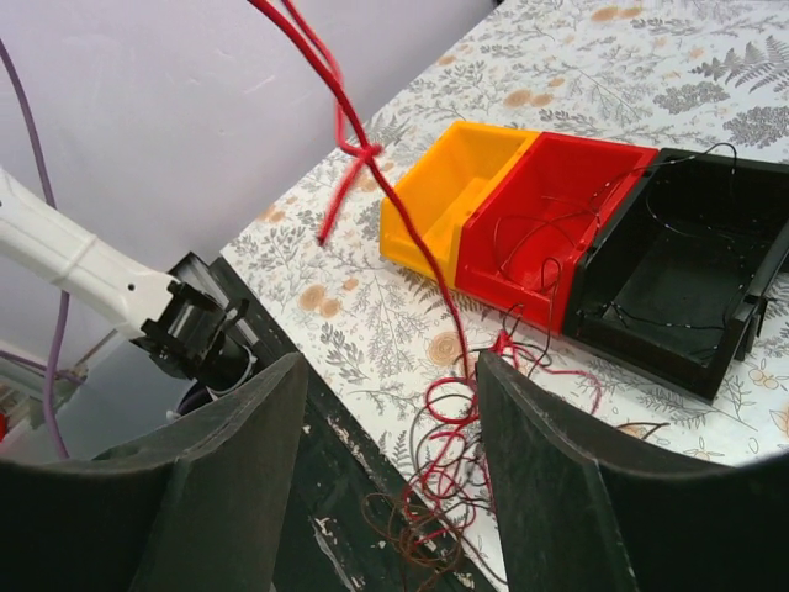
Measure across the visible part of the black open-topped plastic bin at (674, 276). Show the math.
Actual size ≈ 18.5 cm
Edge pixels: (641, 374), (718, 155)
Size in the image = √((718 − 641)² + (374 − 155)²) = 232 px
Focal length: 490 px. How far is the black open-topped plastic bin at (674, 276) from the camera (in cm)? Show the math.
Depth = focal length × actual size ÷ size in the image = 490 × 18.5 ÷ 232 = 39.1 cm
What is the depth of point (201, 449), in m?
0.074
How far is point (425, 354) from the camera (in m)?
0.493
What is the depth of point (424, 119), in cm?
76.4
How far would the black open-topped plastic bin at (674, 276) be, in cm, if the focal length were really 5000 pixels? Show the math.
Depth = focal length × actual size ÷ size in the image = 5000 × 18.5 ÷ 232 = 398.7 cm
